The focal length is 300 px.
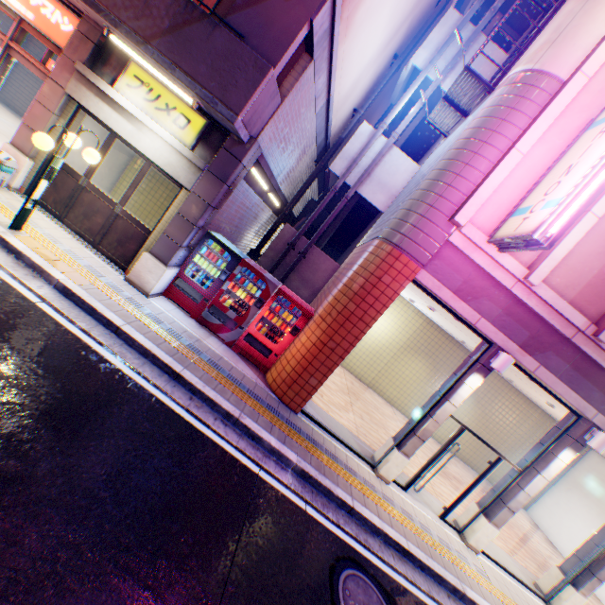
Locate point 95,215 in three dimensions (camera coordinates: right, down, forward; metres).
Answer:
(-4.95, -2.10, 7.25)

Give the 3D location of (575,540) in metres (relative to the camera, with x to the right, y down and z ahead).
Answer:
(11.59, 10.10, 12.85)

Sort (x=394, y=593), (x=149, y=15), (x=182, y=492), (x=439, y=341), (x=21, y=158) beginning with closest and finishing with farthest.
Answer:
1. (x=182, y=492)
2. (x=394, y=593)
3. (x=149, y=15)
4. (x=21, y=158)
5. (x=439, y=341)

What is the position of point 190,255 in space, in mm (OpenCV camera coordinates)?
(-2821, -1178, 7617)

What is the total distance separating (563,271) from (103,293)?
9.70m

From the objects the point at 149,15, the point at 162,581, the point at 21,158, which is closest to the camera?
the point at 162,581

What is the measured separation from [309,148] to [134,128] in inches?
237

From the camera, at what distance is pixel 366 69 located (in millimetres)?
10266

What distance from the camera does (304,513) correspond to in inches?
198

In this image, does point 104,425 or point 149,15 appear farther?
point 149,15

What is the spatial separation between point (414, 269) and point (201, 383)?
5051mm

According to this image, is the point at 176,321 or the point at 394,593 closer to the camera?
the point at 394,593

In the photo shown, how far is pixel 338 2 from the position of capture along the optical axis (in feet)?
18.7

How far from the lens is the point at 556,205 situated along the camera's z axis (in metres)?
4.86

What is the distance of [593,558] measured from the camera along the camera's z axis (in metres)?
7.62

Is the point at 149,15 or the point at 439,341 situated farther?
the point at 439,341

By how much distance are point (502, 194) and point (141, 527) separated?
27.1 feet

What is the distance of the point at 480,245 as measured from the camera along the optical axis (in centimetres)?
644

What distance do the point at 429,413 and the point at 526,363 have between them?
8.00ft

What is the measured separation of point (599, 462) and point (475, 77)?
1731 centimetres

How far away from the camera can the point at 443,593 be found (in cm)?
571

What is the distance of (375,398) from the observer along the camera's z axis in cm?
1390

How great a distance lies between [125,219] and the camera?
284 inches
